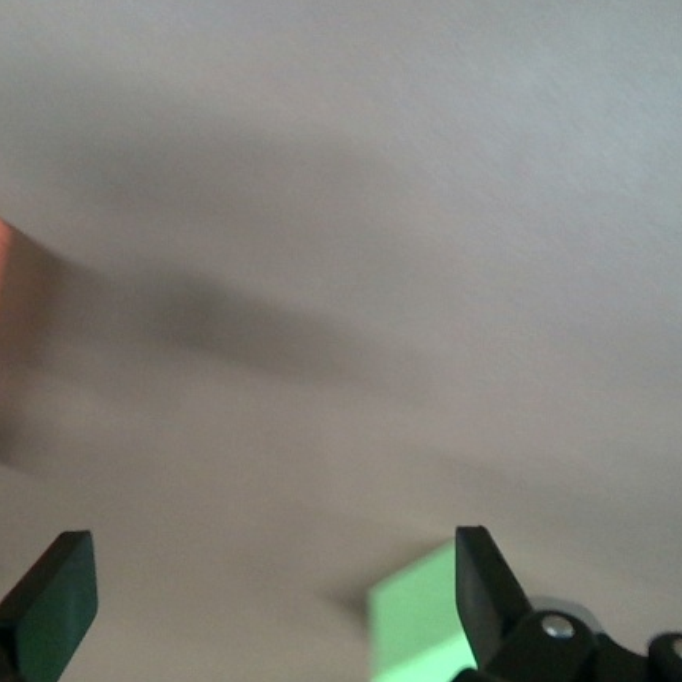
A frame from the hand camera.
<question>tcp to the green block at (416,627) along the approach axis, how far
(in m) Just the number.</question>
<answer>0.108</answer>
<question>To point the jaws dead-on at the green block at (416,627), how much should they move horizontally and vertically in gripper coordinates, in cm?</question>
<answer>5.8 right / 10.0 down</answer>
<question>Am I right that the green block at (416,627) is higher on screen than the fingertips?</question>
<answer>no</answer>
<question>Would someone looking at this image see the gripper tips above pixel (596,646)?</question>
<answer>yes</answer>
